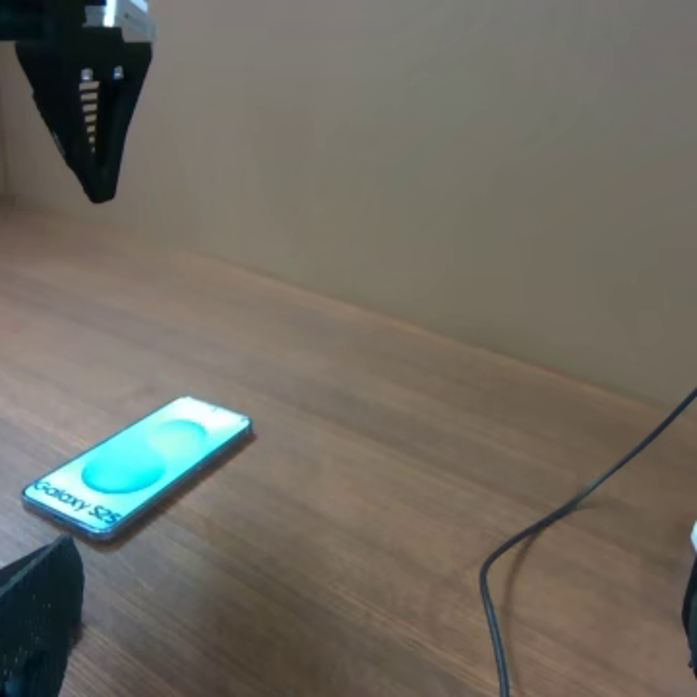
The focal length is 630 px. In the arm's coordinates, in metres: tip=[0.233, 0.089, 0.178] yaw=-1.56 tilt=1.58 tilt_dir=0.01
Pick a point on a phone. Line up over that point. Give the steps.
Phone: pixel (105, 486)
Where the gripper would land: below the picture
Offset right in the picture ≈ -0.143 m
Offset up in the picture ≈ 0.233 m
Picture right, in the arm's axes = (cos(yaw), sin(yaw)) = (cos(-1.56), sin(-1.56)) = (0.011, -1.000)
Picture up, in the arm's axes = (-sin(yaw), cos(yaw)) = (1.000, 0.011)
Move = offset right × picture right + offset up × picture up = -0.143 × (0.011, -1.000) + 0.233 × (1.000, 0.011) = (0.231, 0.146) m
Target = tip + move = (0.233, 0.089) + (0.231, 0.146) = (0.464, 0.235) m
Length of the move = √(0.231² + 0.146²) = 0.273 m
Lined up before the move (within 0.02 m)? 0.273 ≥ 0.02, so no
